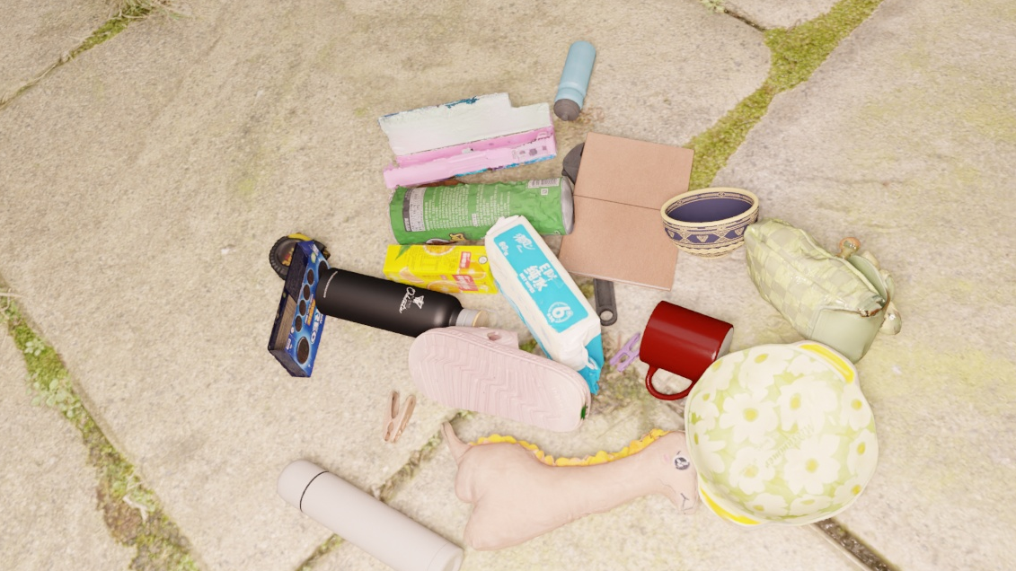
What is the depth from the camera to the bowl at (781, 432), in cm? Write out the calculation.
Edges: (685, 432), (877, 433)
Real size across the view ≈ 19.6 cm
Size in pixels = sqrt((877 - 685)^2 + (433 - 432)^2) = 192 px
Focal length ≈ 820 px
Depth = focal length * real size / size in pixels = 820 * 19.6 / 192 = 83.7 cm
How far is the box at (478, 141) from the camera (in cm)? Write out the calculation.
Edges: (383, 170), (554, 136)
Real size across the view ≈ 22.9 cm
Size in pixels = sqrt((554 - 383)^2 + (170 - 136)^2) = 174 px
Depth = focal length * real size / size in pixels = 820 * 22.9 / 174 = 107.9 cm
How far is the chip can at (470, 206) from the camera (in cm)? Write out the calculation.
Edges: (389, 216), (573, 204)
Real size across the view ≈ 22.6 cm
Size in pixels = sqrt((573 - 389)^2 + (216 - 204)^2) = 184 px
Depth = focal length * real size / size in pixels = 820 * 22.6 / 184 = 100.7 cm
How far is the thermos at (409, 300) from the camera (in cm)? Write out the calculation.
Edges: (316, 285), (480, 323)
Real size across the view ≈ 20.4 cm
Size in pixels = sqrt((480 - 316)^2 + (323 - 285)^2) = 168 px
Depth = focal length * real size / size in pixels = 820 * 20.4 / 168 = 99.6 cm
